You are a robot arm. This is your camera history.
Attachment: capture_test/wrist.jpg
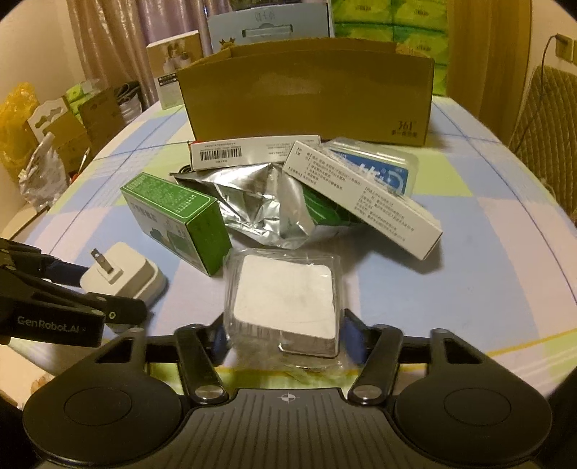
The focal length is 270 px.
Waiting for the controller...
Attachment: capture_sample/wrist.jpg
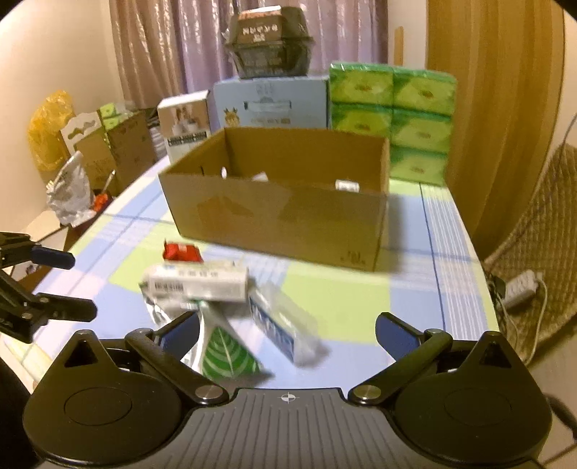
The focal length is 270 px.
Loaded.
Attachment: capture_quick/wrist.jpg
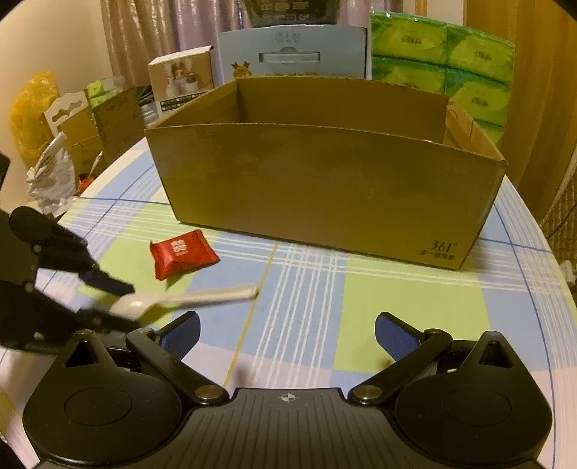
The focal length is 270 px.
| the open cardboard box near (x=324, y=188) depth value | 21.9 centimeters |
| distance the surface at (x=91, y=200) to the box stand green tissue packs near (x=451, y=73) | 66.0 centimeters |
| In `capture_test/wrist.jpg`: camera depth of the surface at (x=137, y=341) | 7.7 centimeters |
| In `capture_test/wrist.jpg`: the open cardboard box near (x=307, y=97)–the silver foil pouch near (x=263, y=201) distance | 18.9 centimeters |
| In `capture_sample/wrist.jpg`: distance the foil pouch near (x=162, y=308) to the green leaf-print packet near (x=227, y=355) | 10.2 centimeters |
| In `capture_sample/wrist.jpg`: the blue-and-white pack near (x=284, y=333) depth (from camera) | 25.7 centimeters |
